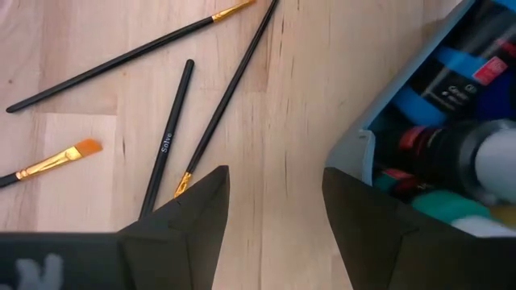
For the tool tip to get to the thin dark-handled brush @ (226, 97), move it 1.1 inches to the left, 1.0 inches up and 2.8 inches forward.
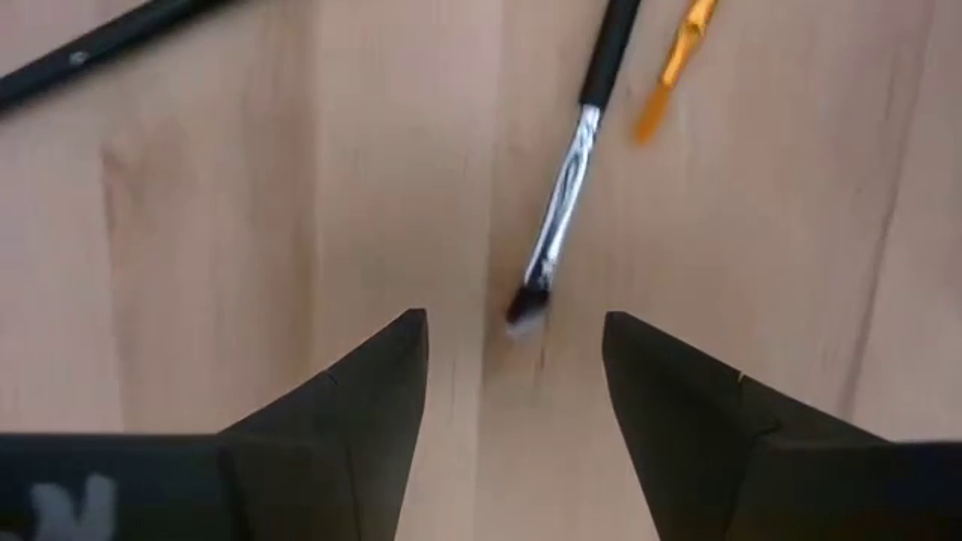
For the tool tip to get to the dark-handled brush @ (529, 305), move it 0.1 inches to the right, 0.3 inches up and 0.5 inches forward.
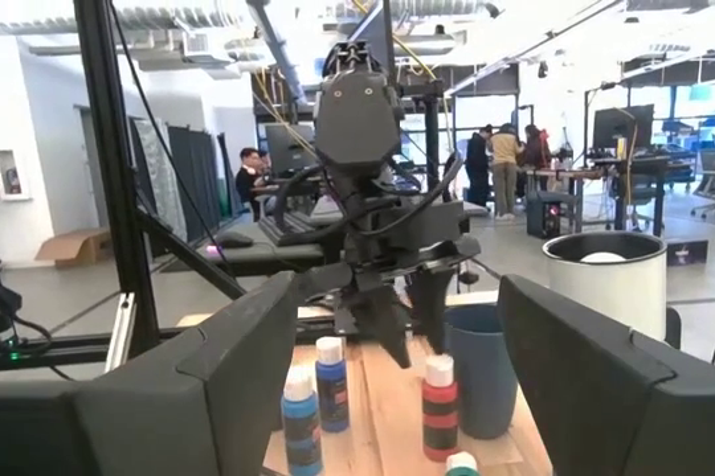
For the tool tip to get to the small bottle @ (331, 365), move it 1.8 inches to the left, 8.8 inches down and 10.9 inches forward.
